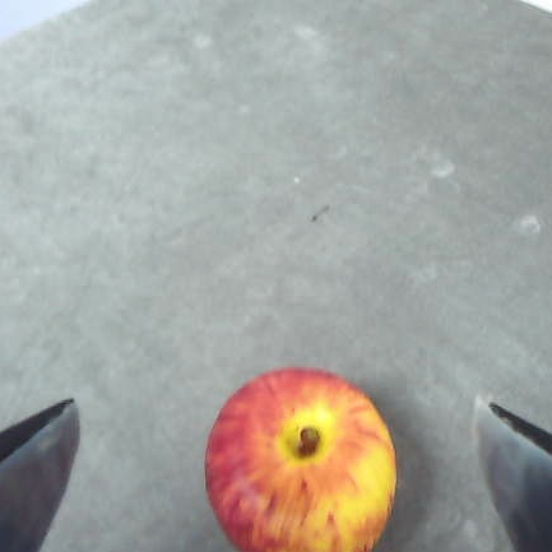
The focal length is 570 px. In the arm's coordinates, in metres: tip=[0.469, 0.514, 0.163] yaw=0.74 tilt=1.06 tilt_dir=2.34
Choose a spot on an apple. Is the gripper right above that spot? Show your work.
Apple: pixel (301, 465)
Going straight down, the gripper lands at: (288, 519)
Error right in the image ≈ 0.004 m
Error up in the image ≈ 0.016 m
Image right, in the arm's axes = (cos(yaw), sin(yaw)) = (cos(0.74), sin(0.74)) = (0.738, 0.674)
Image up, in the arm's axes = (-sin(yaw), cos(yaw)) = (-0.674, 0.738)
Move = error right × image right + error up × image up = 0.004 × (0.738, 0.674) + 0.016 × (-0.674, 0.738) = (-0.008, 0.015) m
Goal = tip + move = (0.469, 0.514) + (-0.008, 0.015) = (0.461, 0.529) m
Distance to move = √((-0.008)² + 0.015²) = 0.017 m
Lined up (within 0.02 m)? 0.017 < 0.02, so yes
